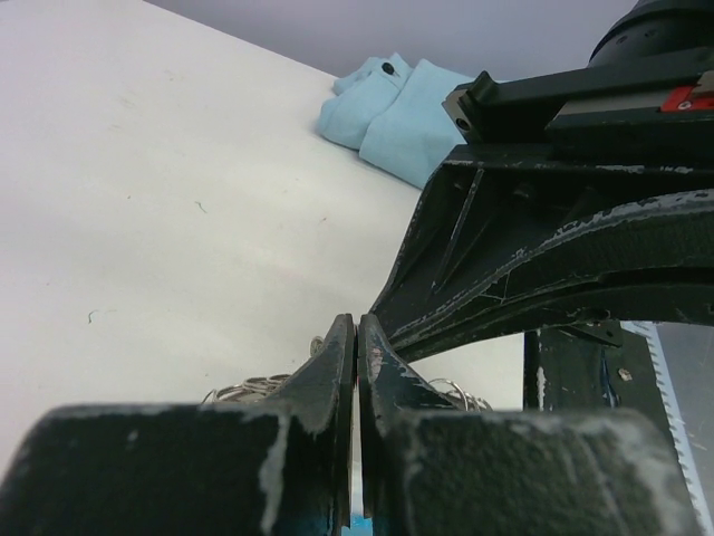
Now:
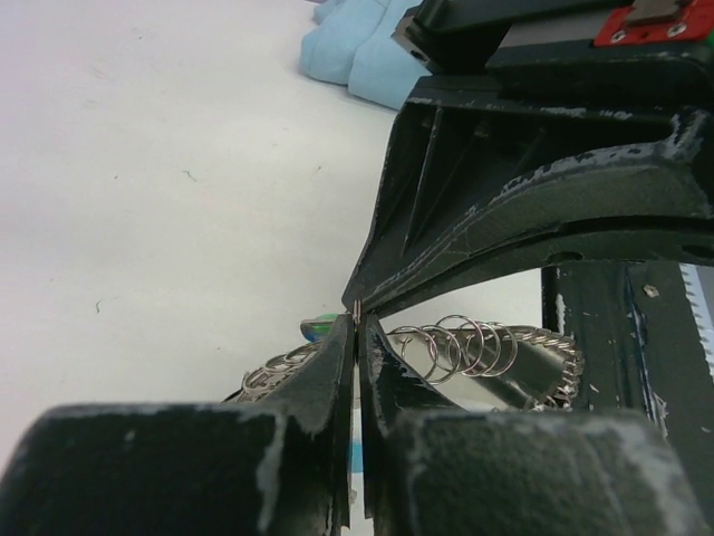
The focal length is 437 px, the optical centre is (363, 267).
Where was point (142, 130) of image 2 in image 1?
[161, 158]
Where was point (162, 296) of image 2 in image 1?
[157, 315]
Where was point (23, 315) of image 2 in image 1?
[12, 314]
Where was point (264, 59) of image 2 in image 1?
[284, 116]
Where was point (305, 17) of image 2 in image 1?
[325, 86]
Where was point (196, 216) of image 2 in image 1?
[202, 244]
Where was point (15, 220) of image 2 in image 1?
[21, 221]
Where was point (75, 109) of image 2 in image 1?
[99, 131]
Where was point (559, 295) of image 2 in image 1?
[540, 368]
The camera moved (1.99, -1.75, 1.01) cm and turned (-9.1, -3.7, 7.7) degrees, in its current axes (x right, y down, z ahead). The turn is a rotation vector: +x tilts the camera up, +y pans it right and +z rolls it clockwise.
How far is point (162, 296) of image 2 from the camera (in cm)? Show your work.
Match in image 1: (157, 315)
Lens distortion: small
With the camera's turn undone = (157, 315) rotated by (9.1, 3.7, -7.7) degrees = (196, 270)
Shift in x = 196 - 162 = 34 px
Pixels from centre = 196 - 363 = -167 px
Depth = (focal length · move right - pixels from centre · move ahead) / shift = (437 · 1.99 - (-167) · 1.01) / 34 = (869.63 - (-168.67)) / 34 = 1038.3 / 34 = 30.5 cm
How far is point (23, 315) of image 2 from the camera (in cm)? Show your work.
Match in image 1: (12, 314)
Lens distortion: small
With the camera's turn undone = (12, 314) rotated by (9.1, 3.7, -7.7) degrees = (64, 286)
Shift in x = 64 - 23 = 41 px
Pixels from centre = 64 - 363 = -299 px
Depth = (focal length · move right - pixels from centre · move ahead) / shift = (437 · 1.99 - (-299) · 1.01) / 41 = (869.63 - (-301.99)) / 41 = 1171.62 / 41 = 28.6 cm
